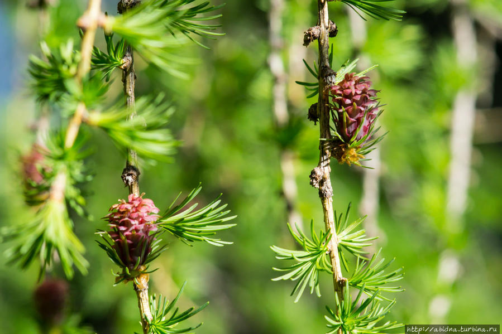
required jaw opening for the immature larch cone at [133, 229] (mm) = 9
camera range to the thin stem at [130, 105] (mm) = 111
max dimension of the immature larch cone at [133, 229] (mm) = 15
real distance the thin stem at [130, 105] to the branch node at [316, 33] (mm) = 40
